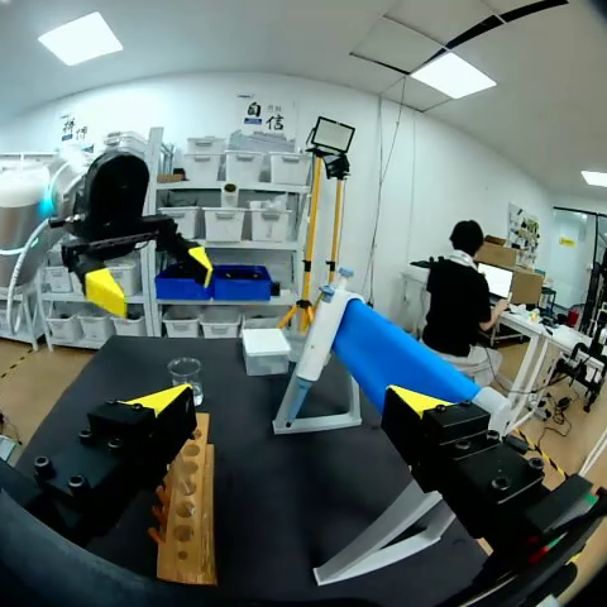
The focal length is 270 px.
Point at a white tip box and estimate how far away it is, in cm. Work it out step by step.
Pixel: (263, 350)
Opposite edges: (243, 352), (289, 349)
Size in pixels = sqrt((289 - 243)^2 + (352 - 349)^2) = 46 px
Real size: about 10.8 cm
Depth = focal length * real size / size in pixels = 270 * 10.8 / 46 = 63.4 cm
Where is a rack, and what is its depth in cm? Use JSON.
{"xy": [187, 512], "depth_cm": 18.7}
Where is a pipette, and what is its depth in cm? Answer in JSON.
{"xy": [319, 335], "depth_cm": 31.6}
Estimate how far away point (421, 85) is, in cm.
173.3
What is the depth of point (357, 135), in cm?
224.9
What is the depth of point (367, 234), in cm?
253.1
